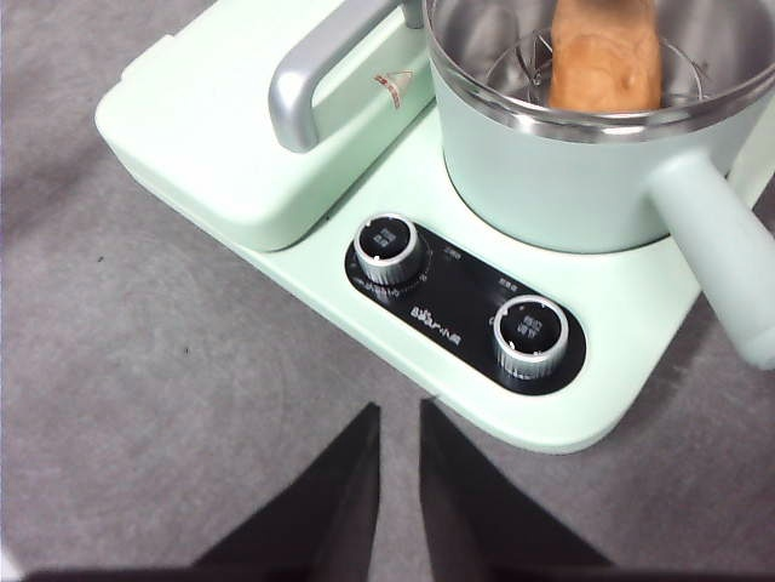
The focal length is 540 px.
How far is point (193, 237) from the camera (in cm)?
40.3
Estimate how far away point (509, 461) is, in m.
0.291
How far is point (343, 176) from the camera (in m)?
0.311
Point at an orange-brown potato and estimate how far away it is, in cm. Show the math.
Location: (607, 67)
Opposite edges: (554, 56), (660, 56)
Size in pixels = 660 - 554 = 106 px
True size ≈ 4.5 cm
Distance = focal length * true size / size in pixels = 540 * 4.5 / 106 = 22.9 cm
